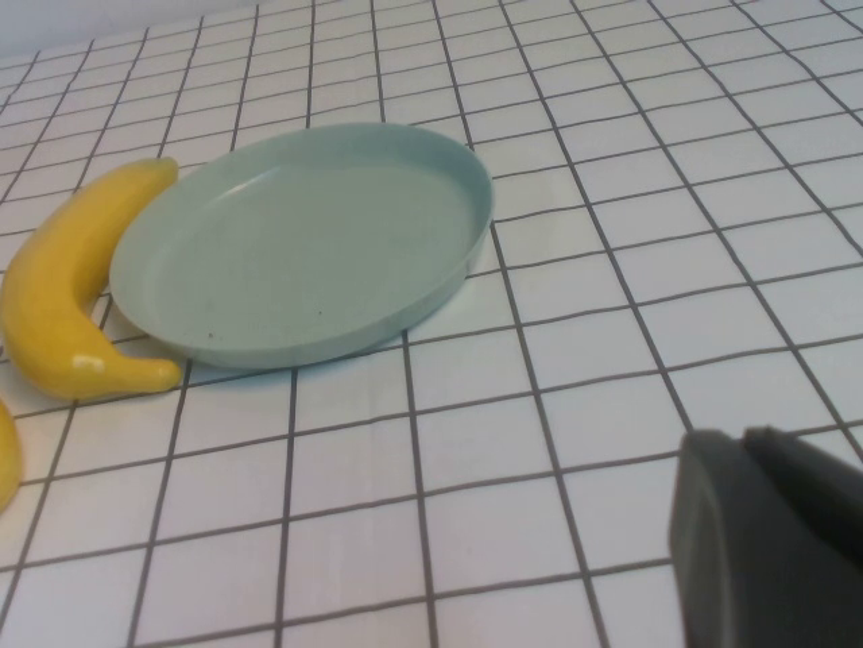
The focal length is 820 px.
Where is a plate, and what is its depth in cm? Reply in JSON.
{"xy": [306, 246], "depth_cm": 41.9}
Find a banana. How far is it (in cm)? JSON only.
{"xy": [55, 277], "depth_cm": 38.3}
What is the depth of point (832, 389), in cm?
29.9
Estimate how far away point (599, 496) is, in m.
0.279
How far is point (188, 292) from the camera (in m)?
0.404
